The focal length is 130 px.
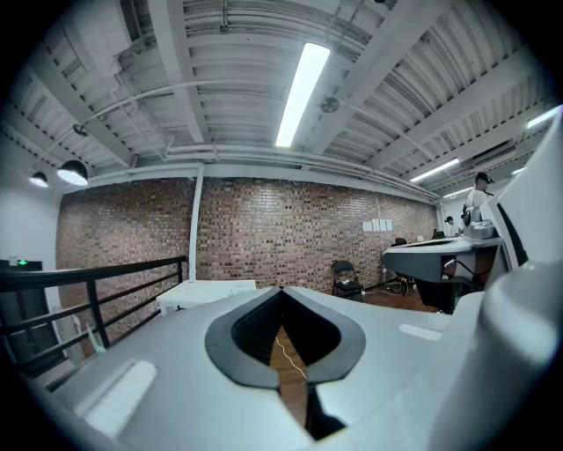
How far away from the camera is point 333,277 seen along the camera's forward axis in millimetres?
2296

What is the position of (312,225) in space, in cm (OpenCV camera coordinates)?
(56.8, 3.8, 241.7)

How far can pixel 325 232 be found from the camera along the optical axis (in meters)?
2.459

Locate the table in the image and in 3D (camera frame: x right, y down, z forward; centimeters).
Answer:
(207, 292), at (-61.5, 56.7, 93.4)

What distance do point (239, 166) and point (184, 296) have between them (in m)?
2.156

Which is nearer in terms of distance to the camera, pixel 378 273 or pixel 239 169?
pixel 239 169

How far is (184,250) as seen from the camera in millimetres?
1812

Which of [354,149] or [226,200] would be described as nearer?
[226,200]

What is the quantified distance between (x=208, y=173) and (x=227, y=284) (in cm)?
189.8

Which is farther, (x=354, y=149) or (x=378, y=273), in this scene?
(x=378, y=273)

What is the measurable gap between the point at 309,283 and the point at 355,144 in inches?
110.22

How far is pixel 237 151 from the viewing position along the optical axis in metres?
1.932

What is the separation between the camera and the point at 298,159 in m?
2.154

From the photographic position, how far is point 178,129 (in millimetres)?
1514

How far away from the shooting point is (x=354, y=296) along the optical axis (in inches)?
91.82

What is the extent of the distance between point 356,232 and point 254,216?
2152 millimetres

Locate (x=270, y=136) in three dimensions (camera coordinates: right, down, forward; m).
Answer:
(-0.199, -1.496, 2.039)

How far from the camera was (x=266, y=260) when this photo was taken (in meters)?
2.115
